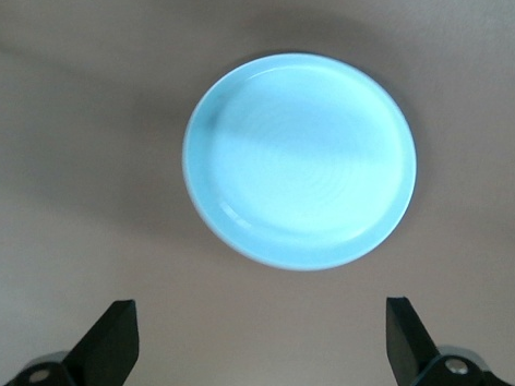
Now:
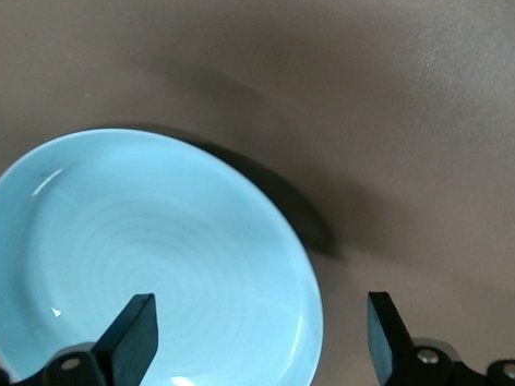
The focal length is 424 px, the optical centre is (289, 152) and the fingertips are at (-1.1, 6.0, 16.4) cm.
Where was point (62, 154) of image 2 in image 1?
[235, 79]
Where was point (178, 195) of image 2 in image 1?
[314, 96]
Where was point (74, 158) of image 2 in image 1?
[243, 81]
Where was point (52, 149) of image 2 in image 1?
[230, 77]
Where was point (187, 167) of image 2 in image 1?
[320, 76]
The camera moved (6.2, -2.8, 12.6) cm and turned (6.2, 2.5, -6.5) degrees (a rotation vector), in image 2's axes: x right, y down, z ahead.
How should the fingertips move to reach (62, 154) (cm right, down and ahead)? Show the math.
Same point in image 1: (235, 79)
Lens distortion: small
Corrected for the turn = (235, 79) rotated by (-6.2, -2.5, 6.5) degrees = (223, 119)
Parallax in x = 223 - 62 = 161 px
Pixels from centre = 223 - 289 = -66 px
Depth = (focal length * move right - pixels from centre * move ahead) / parallax = (424 * 6.2 - (-66) * 12.6) / 161 = (2628.8 - (-831.6)) / 161 = 3460.4 / 161 = 21.5 cm
Right of the camera = (x - centre x) * depth / focal length = (62 - 289) * 21.5 / 424 = -11.5 cm
Down from the camera = (y - centre y) * depth / focal length = (154 - 152) * 21.5 / 424 = 0.1 cm
Offset = (right, down, depth) - fingertips = (-11.5, 0.1, 21.5) - (-1.1, 6.0, 16.4) = (-10.4, -5.9, 5.1) cm
Would the fingertips close on that exact spot? no
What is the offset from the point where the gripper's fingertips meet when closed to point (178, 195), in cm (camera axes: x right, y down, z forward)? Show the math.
Same point in image 1: (314, 96)
Lens distortion: small
Corrected for the turn = (314, 96) rotated by (-6.2, -2.5, 6.5) degrees = (299, 144)
Parallax in x = 299 - 178 = 121 px
Pixels from centre = 299 - 289 = 10 px
Depth = (focal length * move right - pixels from centre * move ahead) / parallax = (424 * 6.2 - 10 * 12.6) / 121 = (2628.8 - 126) / 121 = 2502.8 / 121 = 20.7 cm
Right of the camera = (x - centre x) * depth / focal length = (178 - 289) * 20.7 / 424 = -5.4 cm
Down from the camera = (y - centre y) * depth / focal length = (195 - 152) * 20.7 / 424 = 2.1 cm
Offset = (right, down, depth) - fingertips = (-5.4, 2.1, 20.7) - (-1.1, 6.0, 16.4) = (-4.3, -3.9, 4.3) cm
Would the fingertips close on that exact spot? no
